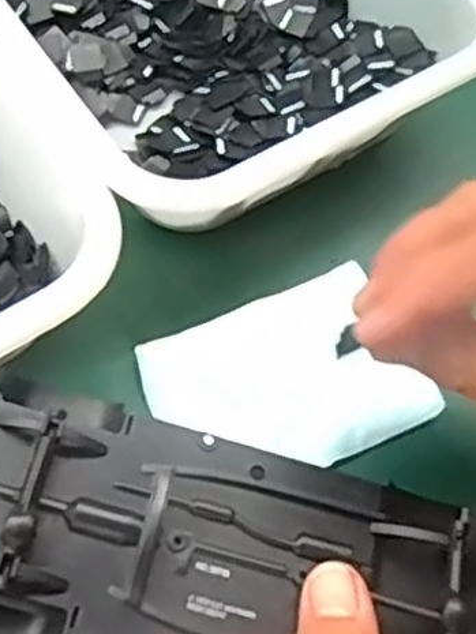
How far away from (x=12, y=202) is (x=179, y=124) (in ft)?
0.269

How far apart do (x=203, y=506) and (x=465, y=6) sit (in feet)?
0.756

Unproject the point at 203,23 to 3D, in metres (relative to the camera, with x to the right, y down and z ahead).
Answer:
(-0.016, -0.138, 0.403)

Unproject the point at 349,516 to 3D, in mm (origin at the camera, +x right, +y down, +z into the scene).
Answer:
(35, 61, 279)

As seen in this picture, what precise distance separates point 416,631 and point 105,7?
0.959 ft

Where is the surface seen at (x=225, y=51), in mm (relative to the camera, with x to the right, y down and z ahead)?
(-6, -124, 401)

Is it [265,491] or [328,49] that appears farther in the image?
[328,49]

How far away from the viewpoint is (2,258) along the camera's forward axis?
33.8cm

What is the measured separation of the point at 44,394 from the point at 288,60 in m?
0.203

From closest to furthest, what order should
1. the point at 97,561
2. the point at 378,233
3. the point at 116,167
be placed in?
the point at 97,561 < the point at 116,167 < the point at 378,233

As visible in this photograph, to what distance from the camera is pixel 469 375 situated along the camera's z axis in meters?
0.254

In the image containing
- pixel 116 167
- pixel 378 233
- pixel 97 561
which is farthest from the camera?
pixel 378 233

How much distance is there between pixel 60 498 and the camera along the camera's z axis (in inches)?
10.26

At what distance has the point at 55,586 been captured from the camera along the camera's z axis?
252 millimetres

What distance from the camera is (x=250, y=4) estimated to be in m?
0.408

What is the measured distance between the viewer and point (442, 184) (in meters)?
0.394

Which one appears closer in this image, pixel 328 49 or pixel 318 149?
pixel 318 149

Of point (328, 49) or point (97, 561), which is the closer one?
point (97, 561)

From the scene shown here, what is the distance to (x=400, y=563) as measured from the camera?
283mm

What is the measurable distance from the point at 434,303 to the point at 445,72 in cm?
13.7

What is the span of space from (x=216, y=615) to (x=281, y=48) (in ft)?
0.838

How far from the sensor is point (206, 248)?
355 mm

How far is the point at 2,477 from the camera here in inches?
10.42
